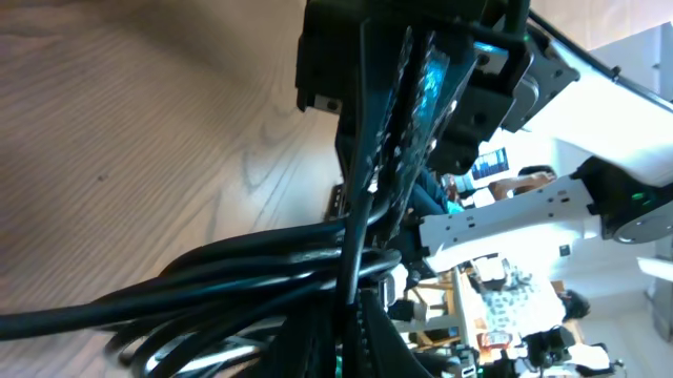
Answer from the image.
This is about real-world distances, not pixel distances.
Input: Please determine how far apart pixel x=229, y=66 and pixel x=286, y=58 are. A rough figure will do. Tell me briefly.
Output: 0.21 meters or so.
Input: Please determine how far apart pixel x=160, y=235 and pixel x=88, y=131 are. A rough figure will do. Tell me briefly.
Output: 0.10 meters or so.
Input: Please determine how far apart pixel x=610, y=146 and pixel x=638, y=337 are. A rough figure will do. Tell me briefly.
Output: 5.08 meters or so.
